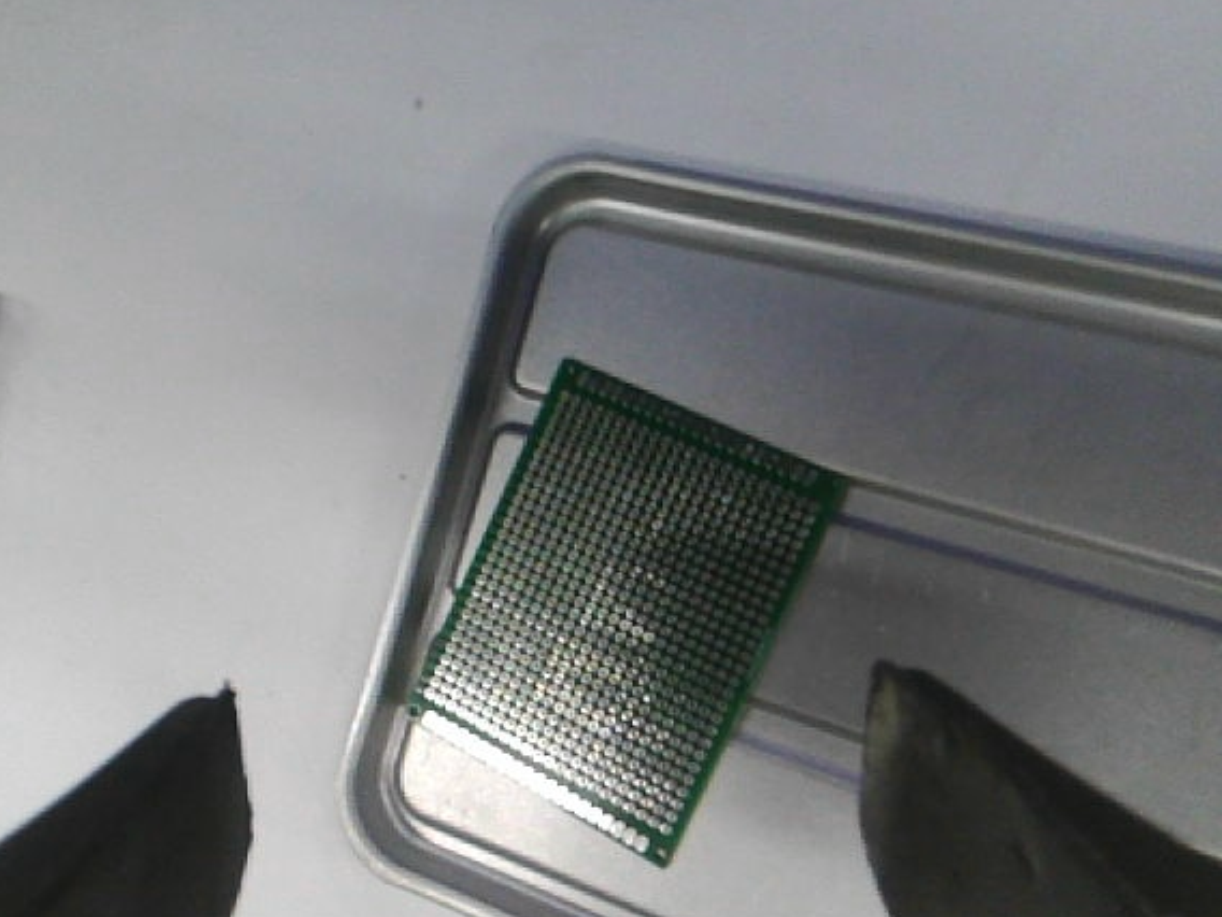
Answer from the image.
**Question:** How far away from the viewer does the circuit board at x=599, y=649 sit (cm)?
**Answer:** 19.6 centimeters

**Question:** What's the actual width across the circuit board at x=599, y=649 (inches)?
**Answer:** 2.2 inches

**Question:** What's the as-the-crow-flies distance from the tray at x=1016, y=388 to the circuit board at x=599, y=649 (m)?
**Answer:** 0.085 meters

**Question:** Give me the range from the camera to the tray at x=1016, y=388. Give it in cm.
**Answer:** 17.8 centimeters

